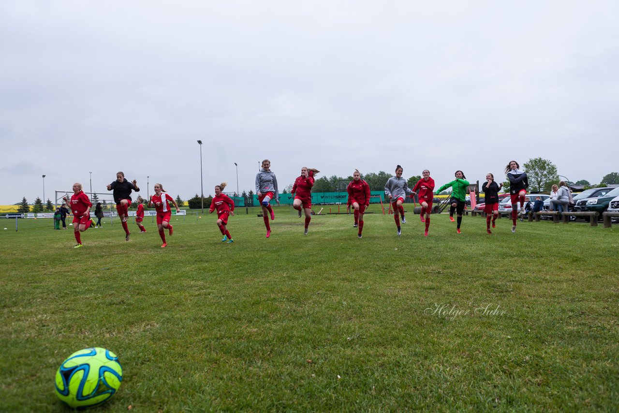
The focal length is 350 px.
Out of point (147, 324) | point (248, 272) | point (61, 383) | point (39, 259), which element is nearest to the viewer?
point (61, 383)

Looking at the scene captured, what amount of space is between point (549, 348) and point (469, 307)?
1.19 meters

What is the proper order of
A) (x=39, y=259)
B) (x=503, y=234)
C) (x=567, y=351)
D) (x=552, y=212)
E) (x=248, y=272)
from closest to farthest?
(x=567, y=351), (x=248, y=272), (x=39, y=259), (x=503, y=234), (x=552, y=212)

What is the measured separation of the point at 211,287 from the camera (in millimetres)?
5496

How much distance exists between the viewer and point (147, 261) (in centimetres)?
806

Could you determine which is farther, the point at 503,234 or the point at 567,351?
the point at 503,234

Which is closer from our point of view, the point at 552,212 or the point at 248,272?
the point at 248,272

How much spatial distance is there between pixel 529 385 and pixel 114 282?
5.92m

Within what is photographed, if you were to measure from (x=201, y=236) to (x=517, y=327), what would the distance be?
42.6ft

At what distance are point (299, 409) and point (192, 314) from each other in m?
2.26

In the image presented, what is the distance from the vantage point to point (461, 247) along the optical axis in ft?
29.7

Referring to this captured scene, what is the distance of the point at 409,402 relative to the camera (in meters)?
2.42

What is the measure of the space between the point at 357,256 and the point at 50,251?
9.06 metres

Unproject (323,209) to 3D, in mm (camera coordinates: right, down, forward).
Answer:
(1918, 370, 48469)

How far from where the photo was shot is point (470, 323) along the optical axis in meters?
3.75

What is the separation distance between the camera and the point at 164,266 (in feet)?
24.1

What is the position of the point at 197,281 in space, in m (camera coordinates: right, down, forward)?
(-1.91, 1.28, 5.94)

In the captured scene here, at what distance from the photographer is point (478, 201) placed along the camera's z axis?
1492 inches

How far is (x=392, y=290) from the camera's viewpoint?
5086 mm

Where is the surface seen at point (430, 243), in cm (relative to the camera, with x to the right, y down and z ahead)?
(346, 106, 994)

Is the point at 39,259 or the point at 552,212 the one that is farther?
the point at 552,212

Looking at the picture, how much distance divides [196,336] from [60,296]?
2869 millimetres

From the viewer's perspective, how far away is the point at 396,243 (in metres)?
10.0
